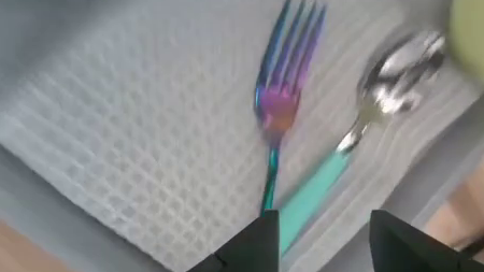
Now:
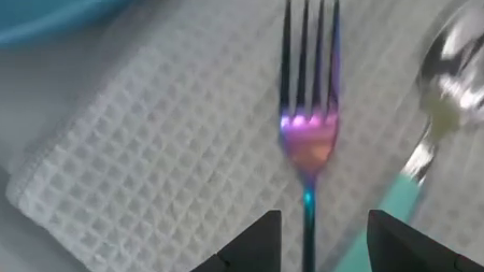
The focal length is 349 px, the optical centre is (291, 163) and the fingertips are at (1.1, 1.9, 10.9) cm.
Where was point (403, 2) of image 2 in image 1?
[362, 21]
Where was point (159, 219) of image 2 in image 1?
[142, 158]
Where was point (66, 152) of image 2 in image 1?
[56, 82]
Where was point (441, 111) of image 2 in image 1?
[369, 109]
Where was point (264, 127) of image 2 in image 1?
[244, 93]
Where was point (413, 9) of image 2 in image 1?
[367, 28]
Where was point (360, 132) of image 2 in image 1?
[314, 113]
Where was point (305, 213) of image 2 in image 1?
[267, 168]
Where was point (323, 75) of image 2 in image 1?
[296, 64]
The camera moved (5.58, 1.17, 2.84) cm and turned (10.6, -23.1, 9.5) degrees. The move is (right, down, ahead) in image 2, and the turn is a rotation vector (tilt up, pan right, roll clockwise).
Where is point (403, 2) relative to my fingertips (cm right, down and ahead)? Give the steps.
Same point in image 1: (362, 21)
Lens distortion: small
Without the rotation = (362, 21) rotated by (-10.6, 23.1, -9.5) degrees = (496, 53)
Parallax in x = 496 - 403 = 93 px
Pixels from centre = 496 - 291 = 205 px
Depth = (focal length * move right - pixels from centre * move ahead) / parallax = (349 * 5.58 - 205 * 2.84) / 93 = (1947.42 - 582.2) / 93 = 1365.22 / 93 = 14.7 cm
Right of the camera = (x - centre x) * depth / focal length = (403 - 291) * 14.7 / 349 = 4.7 cm
Down from the camera = (y - centre y) * depth / focal length = (2 - 163) * 14.7 / 349 = -6.8 cm
Offset = (right, down, depth) - fingertips = (4.7, -6.8, 14.7) - (1.1, 1.9, 10.9) = (3.6, -8.7, 3.8) cm
Between the fingers? no
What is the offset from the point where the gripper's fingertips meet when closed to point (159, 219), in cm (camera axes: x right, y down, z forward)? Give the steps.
Same point in image 1: (142, 158)
Lens distortion: small
Without the rotation = (142, 158) rotated by (-10.6, 23.1, -9.5) degrees = (296, 233)
Parallax in x = 296 - 159 = 137 px
Pixels from centre = 296 - 291 = 5 px
Depth = (focal length * move right - pixels from centre * move ahead) / parallax = (349 * 5.58 - 5 * 2.84) / 137 = (1947.42 - 14.2) / 137 = 1933.22 / 137 = 14.1 cm
Right of the camera = (x - centre x) * depth / focal length = (159 - 291) * 14.1 / 349 = -5.3 cm
Down from the camera = (y - centre y) * depth / focal length = (219 - 163) * 14.1 / 349 = 2.3 cm
Offset = (right, down, depth) - fingertips = (-5.3, 2.3, 14.1) - (1.1, 1.9, 10.9) = (-6.4, 0.4, 3.2) cm
Between the fingers? no
